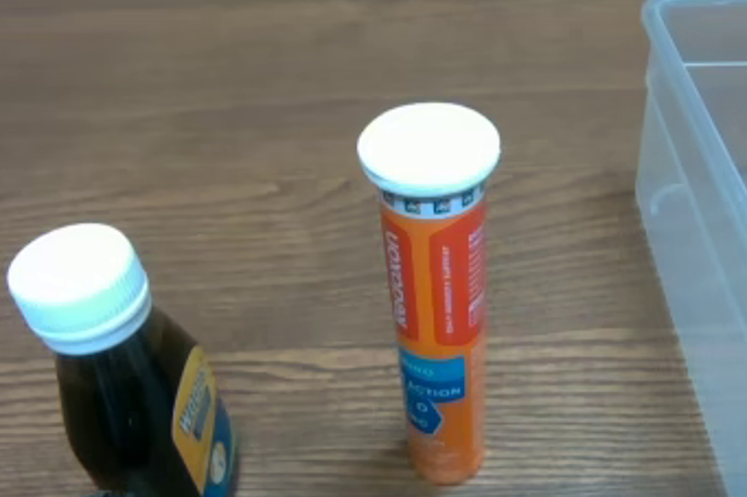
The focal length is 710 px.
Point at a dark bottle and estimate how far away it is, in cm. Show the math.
Pixel: (150, 425)
Endpoints: (63, 414), (204, 359)
Apparent size = √((204 − 63)² + (414 − 359)²) = 151 px
Actual size ≈ 4.2 cm
Depth = focal length × actual size ÷ apparent size = 710 × 4.2 ÷ 151 = 19.7 cm
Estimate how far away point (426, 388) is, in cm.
21.3
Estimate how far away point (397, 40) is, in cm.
51.1
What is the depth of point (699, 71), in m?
0.340
